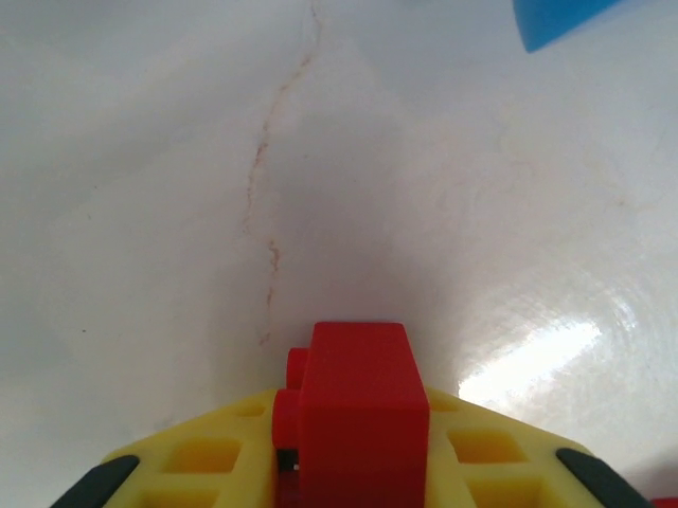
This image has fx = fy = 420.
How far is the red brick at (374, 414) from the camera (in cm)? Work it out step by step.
Actual size ≈ 1.9 cm
Endpoints: (299, 414), (429, 414)
Apparent size = 429 - 299 = 130 px
Depth = focal length · actual size / apparent size = 420 · 1.9 / 130 = 6.1 cm
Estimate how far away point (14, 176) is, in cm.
8.1
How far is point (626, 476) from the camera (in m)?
0.101
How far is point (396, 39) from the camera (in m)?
0.079
